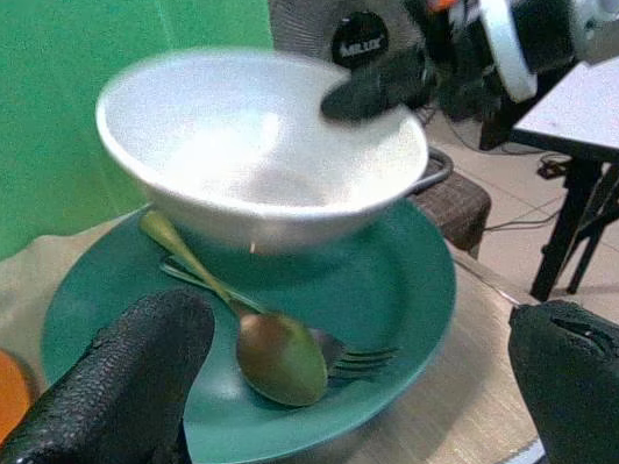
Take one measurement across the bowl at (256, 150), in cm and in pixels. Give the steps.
Physical size ~ 16.1 cm
Opposite edges: (101, 136), (425, 167)
Apparent size = sqrt((425 - 101)**2 + (167 - 136)**2) = 325 px
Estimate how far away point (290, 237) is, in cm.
21.3
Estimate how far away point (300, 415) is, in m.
0.216
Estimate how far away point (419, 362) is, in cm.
21.6
